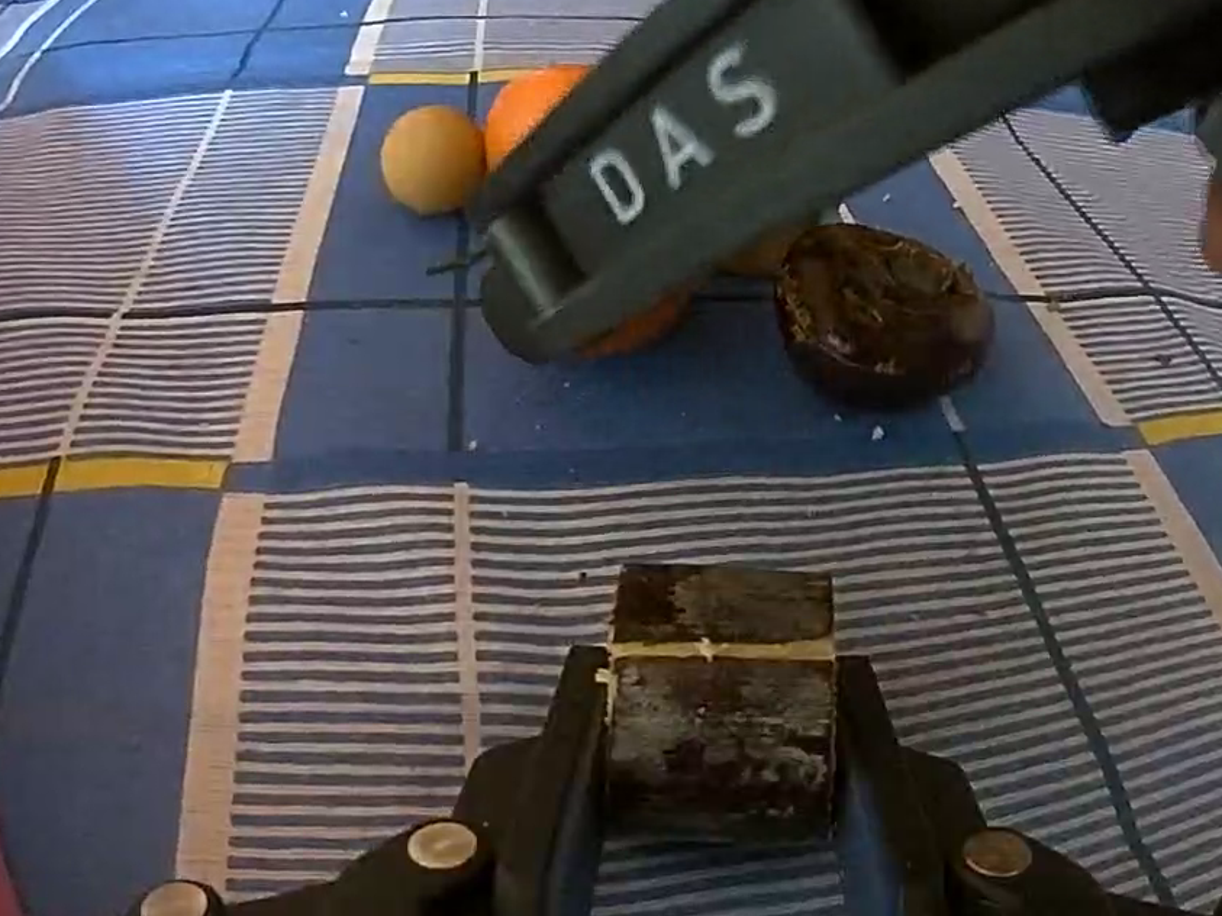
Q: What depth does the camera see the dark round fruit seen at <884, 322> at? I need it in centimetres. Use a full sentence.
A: Measured from the camera, the dark round fruit seen at <884, 322> is 16.3 cm away.
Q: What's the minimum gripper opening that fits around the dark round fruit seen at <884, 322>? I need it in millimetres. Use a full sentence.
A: Edge to edge, the dark round fruit seen at <884, 322> spans 43 mm.
